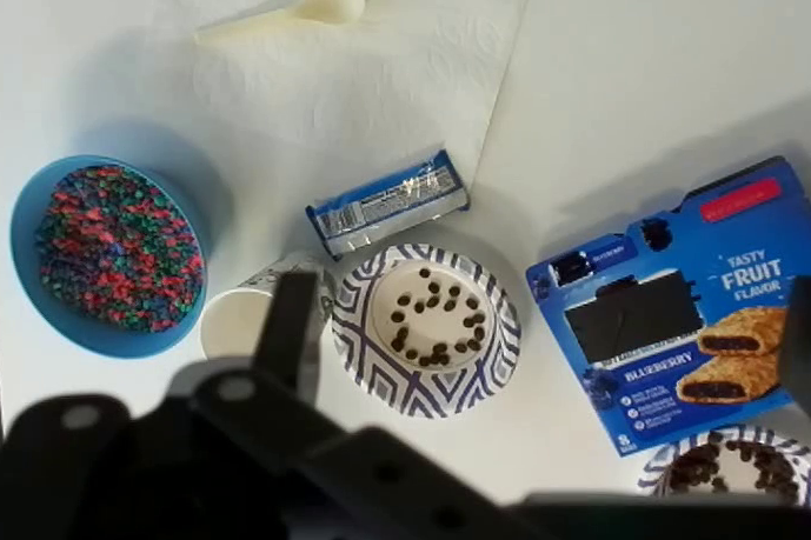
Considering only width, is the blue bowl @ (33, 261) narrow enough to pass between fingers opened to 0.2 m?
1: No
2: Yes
2

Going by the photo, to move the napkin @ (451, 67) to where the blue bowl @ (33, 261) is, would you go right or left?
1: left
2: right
1

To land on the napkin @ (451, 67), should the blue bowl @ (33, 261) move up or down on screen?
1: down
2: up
2

